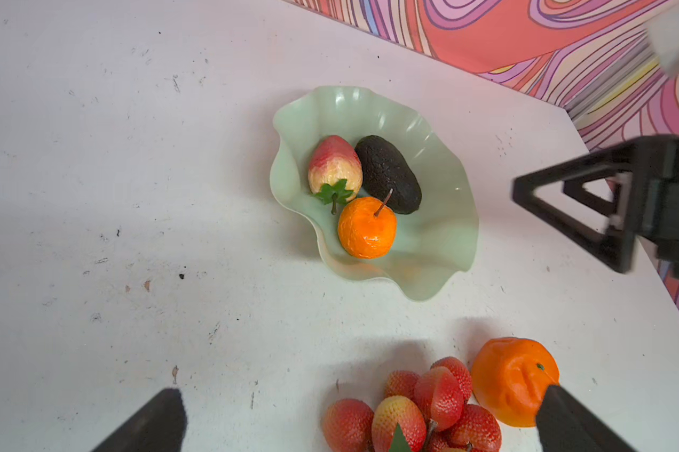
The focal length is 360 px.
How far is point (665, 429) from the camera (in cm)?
45.0
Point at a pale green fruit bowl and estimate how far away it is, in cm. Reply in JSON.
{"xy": [433, 251], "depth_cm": 37.8}
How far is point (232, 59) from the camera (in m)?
0.420
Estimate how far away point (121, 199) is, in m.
0.287
